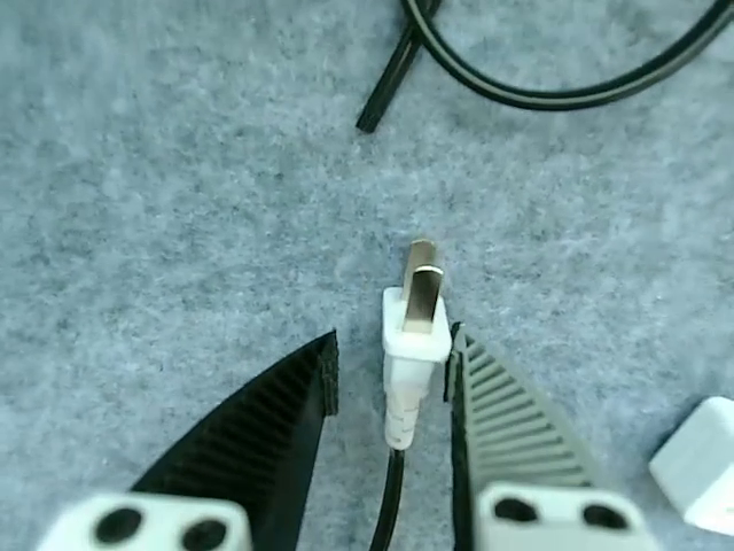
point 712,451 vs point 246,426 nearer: Point 246,426
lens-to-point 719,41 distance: 101mm
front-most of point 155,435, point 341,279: Point 341,279
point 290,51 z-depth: 102mm
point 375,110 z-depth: 104mm
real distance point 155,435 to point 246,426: 64mm
